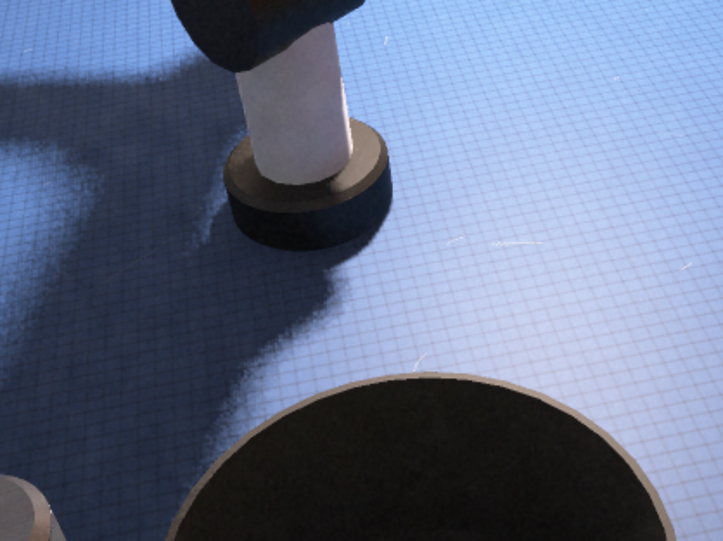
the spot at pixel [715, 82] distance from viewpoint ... 724mm
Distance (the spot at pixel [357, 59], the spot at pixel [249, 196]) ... 206mm
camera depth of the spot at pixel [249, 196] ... 633mm
